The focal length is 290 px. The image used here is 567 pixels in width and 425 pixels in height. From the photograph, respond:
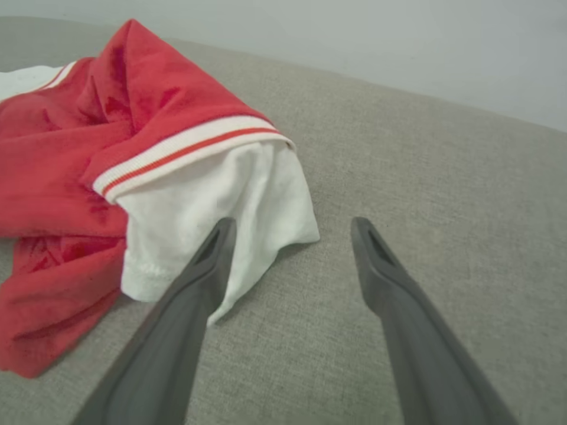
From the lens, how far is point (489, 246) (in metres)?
0.190

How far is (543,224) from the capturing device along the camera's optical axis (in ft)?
0.672

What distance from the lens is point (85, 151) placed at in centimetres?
13.9

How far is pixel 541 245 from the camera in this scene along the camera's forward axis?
0.193 meters

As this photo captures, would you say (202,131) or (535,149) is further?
(535,149)

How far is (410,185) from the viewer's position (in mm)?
221

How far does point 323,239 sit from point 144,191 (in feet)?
0.366

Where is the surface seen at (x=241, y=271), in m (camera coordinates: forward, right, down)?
(0.147, -0.021, 0.030)

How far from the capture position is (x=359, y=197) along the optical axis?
0.210 metres

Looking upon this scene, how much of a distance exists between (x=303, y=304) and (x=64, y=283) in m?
0.116

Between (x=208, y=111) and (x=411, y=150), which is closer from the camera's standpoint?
(x=208, y=111)

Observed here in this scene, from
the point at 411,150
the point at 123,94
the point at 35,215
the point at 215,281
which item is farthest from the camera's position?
the point at 411,150

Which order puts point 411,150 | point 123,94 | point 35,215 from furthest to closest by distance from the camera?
1. point 411,150
2. point 123,94
3. point 35,215

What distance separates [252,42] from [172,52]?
1.389 feet

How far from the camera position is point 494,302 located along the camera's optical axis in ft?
0.546

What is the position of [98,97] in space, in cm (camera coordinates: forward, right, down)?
(17.2, -11.1, -6.9)

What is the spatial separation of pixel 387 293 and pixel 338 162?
0.168 meters

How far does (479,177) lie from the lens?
23.3cm

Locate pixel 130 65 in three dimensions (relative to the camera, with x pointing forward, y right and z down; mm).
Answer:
(144, -77, -74)

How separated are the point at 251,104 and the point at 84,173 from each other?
182 mm

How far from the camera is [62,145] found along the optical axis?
14.1 cm

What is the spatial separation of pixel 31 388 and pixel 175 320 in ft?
0.446
